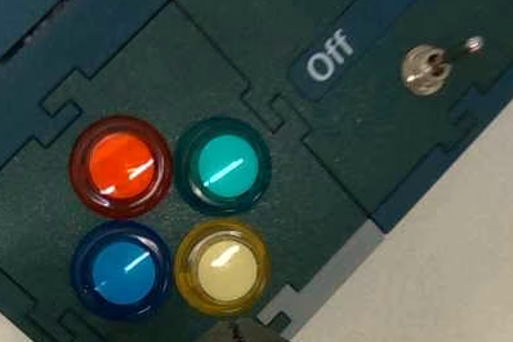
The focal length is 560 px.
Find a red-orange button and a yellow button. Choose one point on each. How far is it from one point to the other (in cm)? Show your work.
Red-orange button: pixel (120, 167), depth ≈ 17.2 cm
Yellow button: pixel (223, 270), depth ≈ 18.1 cm
Offset in the image plane ≈ 4.5 cm
Depth offset = 18.1 - 17.2 = 0.9 cm
Straight-line distance = sqrt(offset in the image plane^2 + depth offset^2) = sqrt(4.5^2 + 0.9^2) = 4.6 cm
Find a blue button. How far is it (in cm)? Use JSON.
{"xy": [120, 270], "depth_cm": 17.5}
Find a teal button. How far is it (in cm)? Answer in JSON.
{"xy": [221, 163], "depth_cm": 17.7}
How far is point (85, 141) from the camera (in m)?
0.17
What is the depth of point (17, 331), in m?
0.26
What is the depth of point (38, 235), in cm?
17.7
